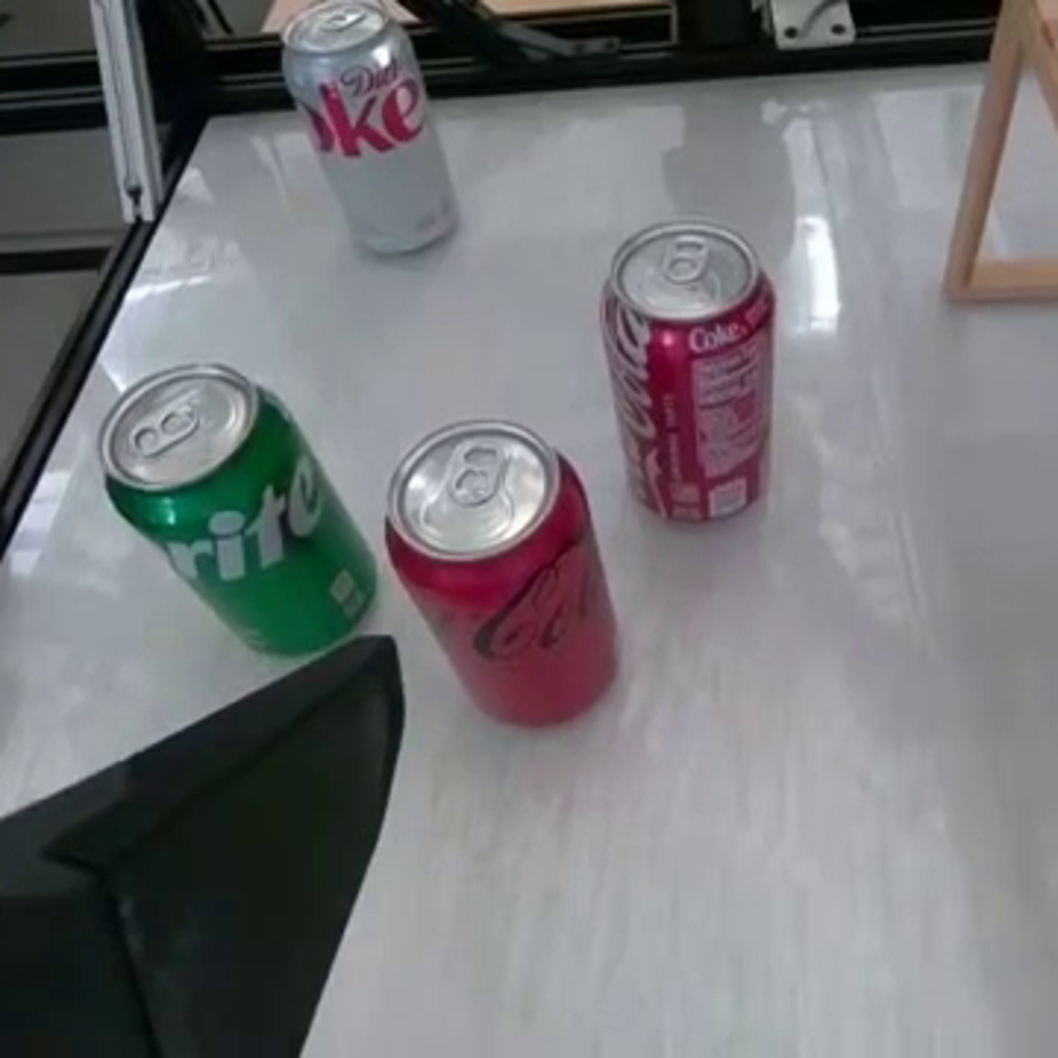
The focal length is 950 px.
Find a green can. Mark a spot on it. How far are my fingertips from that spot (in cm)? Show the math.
Where the fingertips would meet: at (745, 687), depth ~ 10.9 cm
Green can: at (248, 506), depth ~ 32.3 cm
Ahead = object depth - fingertip depth = 32.3 - 10.9 = 21.4 cm
Right of the fingertips ~ -14.9 cm
Down from the fingertips ~ -2.5 cm
Distance = sqrt(ahead**2 + right**2 + down**2) = sqrt(21.4**2 + (-14.9)**2 + (-2.5)**2) = 26.2 cm
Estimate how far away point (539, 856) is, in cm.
35.3
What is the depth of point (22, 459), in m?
0.49
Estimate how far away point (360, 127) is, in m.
0.48
